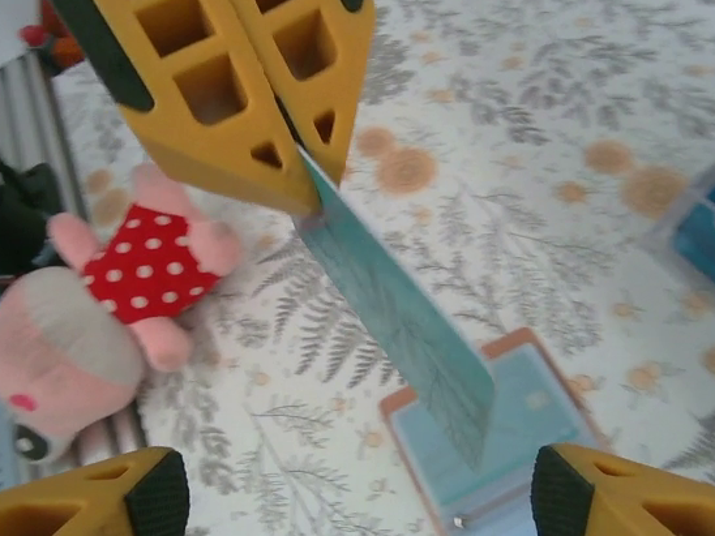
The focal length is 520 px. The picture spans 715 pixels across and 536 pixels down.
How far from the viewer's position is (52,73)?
0.610m

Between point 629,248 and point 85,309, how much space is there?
35.0cm

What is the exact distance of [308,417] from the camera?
0.326 metres

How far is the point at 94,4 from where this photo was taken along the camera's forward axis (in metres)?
0.082

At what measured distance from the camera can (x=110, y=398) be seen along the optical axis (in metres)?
0.329

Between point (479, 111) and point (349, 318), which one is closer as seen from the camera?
point (349, 318)

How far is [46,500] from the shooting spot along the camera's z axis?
70 mm

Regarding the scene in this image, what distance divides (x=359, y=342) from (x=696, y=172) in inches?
9.80

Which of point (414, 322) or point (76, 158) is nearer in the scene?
point (414, 322)

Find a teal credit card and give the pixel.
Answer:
[399,322]

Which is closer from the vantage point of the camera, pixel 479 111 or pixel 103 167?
pixel 479 111

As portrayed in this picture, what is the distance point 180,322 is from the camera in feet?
1.259

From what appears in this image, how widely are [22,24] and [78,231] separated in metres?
0.401

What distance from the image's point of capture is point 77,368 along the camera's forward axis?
12.30 inches

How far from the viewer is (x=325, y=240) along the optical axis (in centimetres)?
12.3

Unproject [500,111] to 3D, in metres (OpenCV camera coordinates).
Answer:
(0.111, -0.122, 0.403)

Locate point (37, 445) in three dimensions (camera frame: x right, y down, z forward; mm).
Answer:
(-211, 117, 332)
